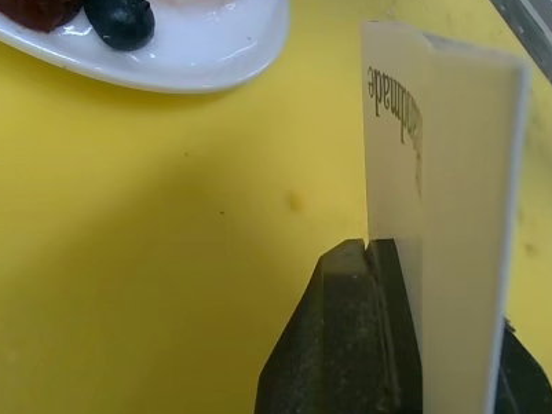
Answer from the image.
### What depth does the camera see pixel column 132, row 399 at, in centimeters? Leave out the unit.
9.7

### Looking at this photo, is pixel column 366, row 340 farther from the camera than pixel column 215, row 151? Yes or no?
no

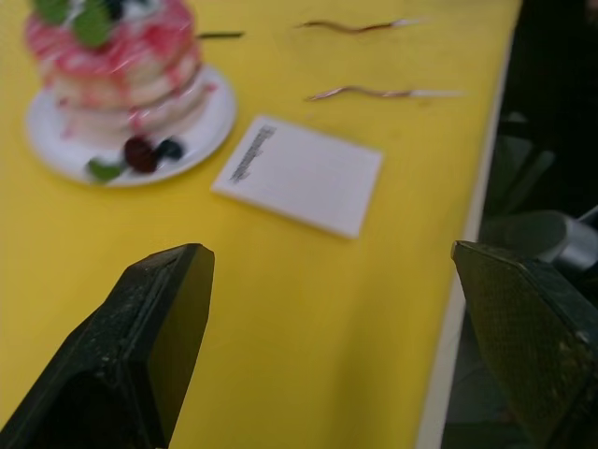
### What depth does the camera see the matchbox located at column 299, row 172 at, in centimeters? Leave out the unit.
22.2

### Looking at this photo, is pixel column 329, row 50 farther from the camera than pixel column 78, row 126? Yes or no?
yes

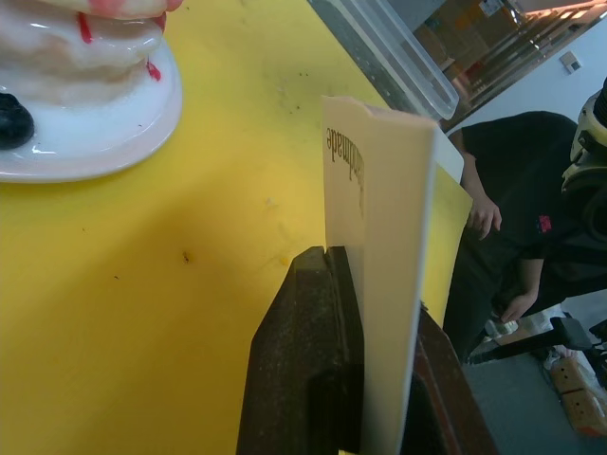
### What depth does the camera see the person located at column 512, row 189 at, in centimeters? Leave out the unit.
90.6

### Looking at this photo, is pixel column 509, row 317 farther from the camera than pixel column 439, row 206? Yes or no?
yes

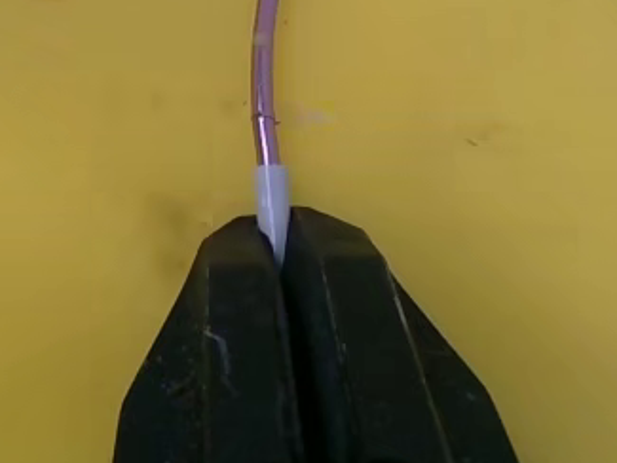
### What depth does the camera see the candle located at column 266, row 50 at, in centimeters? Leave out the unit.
11.5

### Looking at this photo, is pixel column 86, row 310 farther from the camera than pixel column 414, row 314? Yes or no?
yes

